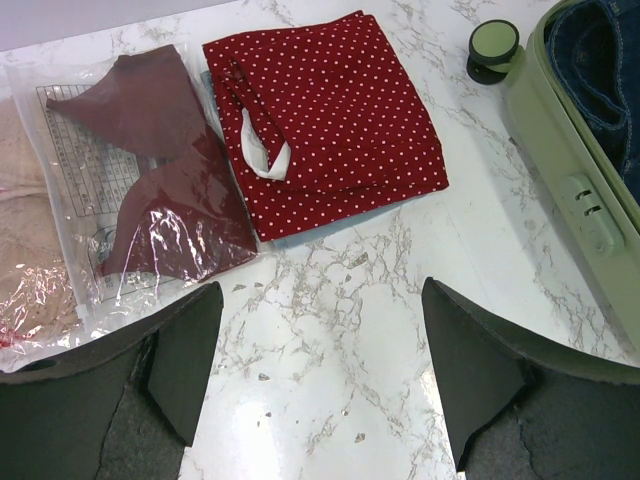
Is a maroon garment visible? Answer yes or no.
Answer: Yes
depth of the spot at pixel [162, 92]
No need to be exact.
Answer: Around 45 cm
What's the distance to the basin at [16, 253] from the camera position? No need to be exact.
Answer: Not in the image
